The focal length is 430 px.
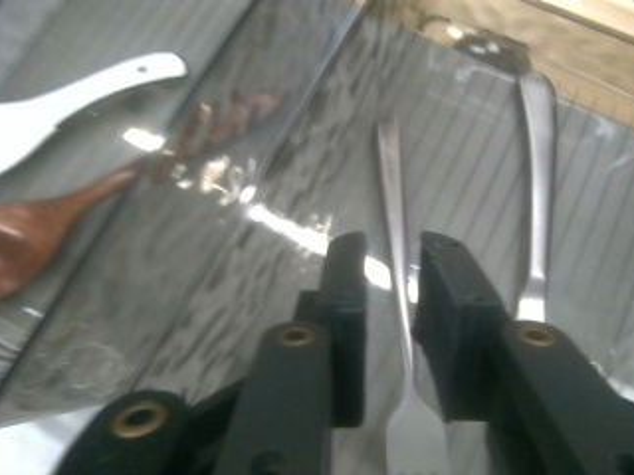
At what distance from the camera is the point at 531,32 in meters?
0.207

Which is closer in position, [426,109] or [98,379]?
[98,379]

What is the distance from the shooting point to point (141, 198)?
0.142m

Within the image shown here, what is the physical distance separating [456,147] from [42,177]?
20.6 cm

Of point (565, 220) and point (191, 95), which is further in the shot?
point (565, 220)

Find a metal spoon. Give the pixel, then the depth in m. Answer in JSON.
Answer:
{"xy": [535, 179], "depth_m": 0.194}

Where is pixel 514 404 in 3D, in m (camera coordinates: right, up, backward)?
(0.029, -0.025, -0.062)

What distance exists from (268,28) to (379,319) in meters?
0.127

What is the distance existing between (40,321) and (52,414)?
4.5cm

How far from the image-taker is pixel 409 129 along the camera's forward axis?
213mm

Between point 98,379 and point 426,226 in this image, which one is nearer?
point 98,379

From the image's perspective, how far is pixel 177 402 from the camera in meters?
0.063

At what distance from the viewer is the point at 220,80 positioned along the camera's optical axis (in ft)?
0.502

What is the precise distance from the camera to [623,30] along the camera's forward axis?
181 mm

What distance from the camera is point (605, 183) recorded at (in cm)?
19.6

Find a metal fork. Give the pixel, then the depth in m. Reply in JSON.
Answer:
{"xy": [391, 187], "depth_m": 0.202}

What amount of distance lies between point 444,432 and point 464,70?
0.576ft

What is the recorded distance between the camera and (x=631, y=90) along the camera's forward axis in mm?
198

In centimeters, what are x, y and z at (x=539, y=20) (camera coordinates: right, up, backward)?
(10.8, 10.5, -19.9)
